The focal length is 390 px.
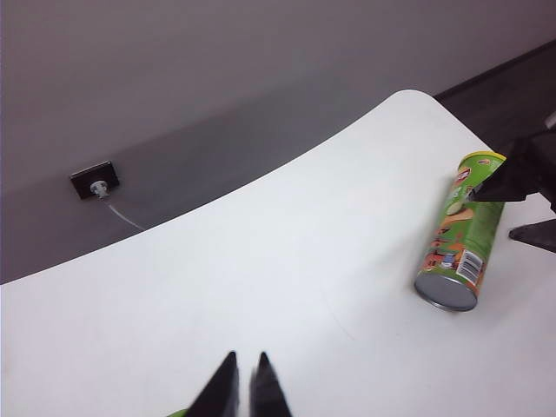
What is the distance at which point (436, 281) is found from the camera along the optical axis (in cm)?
44.0

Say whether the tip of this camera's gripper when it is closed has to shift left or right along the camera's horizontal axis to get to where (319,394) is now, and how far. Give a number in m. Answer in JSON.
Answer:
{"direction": "right", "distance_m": 0.044}

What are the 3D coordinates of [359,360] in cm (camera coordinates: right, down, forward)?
(8.0, 16.4, 42.9)

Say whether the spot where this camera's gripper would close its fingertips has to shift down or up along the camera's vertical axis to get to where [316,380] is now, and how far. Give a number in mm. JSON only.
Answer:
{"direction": "down", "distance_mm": 141}

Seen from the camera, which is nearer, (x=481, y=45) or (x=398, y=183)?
(x=398, y=183)

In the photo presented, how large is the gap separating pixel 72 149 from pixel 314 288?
56.7 centimetres

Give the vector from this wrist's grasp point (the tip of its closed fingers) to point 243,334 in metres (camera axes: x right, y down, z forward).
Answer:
(-0.036, 0.098, 0.333)

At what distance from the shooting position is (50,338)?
1.320 feet

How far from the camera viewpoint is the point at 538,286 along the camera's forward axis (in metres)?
0.503

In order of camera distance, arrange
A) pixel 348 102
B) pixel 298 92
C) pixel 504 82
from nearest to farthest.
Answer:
pixel 298 92
pixel 348 102
pixel 504 82

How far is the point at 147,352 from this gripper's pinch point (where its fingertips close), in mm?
356

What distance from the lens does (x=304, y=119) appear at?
112.9 centimetres

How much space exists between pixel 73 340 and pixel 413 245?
40.7 centimetres

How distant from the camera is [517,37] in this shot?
1.627 m

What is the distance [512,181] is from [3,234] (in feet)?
2.975

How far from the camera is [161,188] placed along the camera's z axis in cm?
98.7

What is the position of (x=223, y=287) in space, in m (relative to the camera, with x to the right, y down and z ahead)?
(-0.071, 0.089, 0.453)

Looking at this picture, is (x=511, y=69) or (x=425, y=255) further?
(x=511, y=69)

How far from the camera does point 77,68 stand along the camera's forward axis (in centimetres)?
63.8

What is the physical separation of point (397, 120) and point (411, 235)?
8.14 inches

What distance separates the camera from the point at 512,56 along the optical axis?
1750 mm

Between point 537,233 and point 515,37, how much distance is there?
1.577 meters

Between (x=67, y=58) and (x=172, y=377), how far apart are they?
1.677 ft

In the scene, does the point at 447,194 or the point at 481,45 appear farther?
the point at 481,45

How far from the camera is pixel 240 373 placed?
40.8 centimetres

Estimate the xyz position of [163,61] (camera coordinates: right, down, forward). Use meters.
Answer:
(-0.221, -0.270, 0.721)

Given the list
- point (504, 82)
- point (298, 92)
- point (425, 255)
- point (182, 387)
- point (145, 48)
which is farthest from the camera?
point (504, 82)
